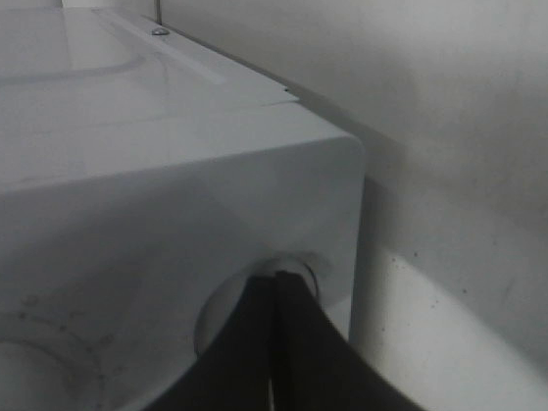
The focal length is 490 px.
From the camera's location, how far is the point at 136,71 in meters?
0.164

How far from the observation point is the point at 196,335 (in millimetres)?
118

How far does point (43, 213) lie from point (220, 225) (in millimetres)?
36

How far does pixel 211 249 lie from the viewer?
110mm

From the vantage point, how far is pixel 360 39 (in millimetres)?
142

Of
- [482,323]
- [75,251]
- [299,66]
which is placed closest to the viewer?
[75,251]

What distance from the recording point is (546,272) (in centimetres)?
10.2

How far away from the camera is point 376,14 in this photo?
134 mm

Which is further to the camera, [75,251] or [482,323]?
[482,323]

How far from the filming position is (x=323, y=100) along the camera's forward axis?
16.5 cm

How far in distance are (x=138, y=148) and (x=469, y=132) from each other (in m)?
0.075

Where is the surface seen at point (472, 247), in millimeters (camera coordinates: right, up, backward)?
(48, -10, -119)

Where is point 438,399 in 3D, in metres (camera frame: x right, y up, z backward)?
(0.046, -0.054, -0.141)

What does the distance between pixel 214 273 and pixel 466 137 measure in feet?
0.217

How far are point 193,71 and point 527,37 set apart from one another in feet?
0.355

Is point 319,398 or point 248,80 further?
point 248,80

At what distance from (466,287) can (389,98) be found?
0.176ft

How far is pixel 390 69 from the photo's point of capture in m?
0.133

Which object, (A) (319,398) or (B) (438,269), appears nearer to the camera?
(A) (319,398)

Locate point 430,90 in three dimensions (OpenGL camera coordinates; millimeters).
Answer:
(39, 28, -121)

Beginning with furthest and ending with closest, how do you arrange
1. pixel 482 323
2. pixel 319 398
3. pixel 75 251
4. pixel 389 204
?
1. pixel 389 204
2. pixel 482 323
3. pixel 75 251
4. pixel 319 398

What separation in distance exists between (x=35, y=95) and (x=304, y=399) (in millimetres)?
111

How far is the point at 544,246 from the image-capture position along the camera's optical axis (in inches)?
3.99
